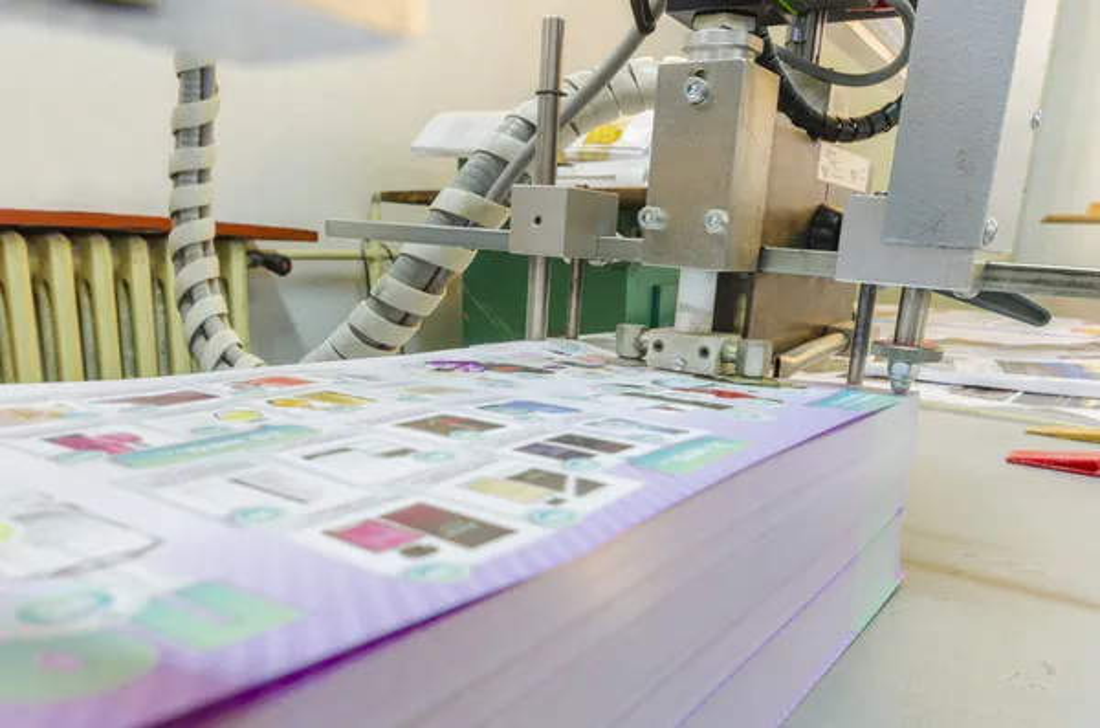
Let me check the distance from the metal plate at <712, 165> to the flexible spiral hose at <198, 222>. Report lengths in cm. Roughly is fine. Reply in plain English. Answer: Straight line: 29 cm.
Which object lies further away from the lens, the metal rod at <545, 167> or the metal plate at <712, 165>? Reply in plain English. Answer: The more distant is the metal rod.
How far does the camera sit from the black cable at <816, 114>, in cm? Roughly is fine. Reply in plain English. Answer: Somewhere near 45 cm.
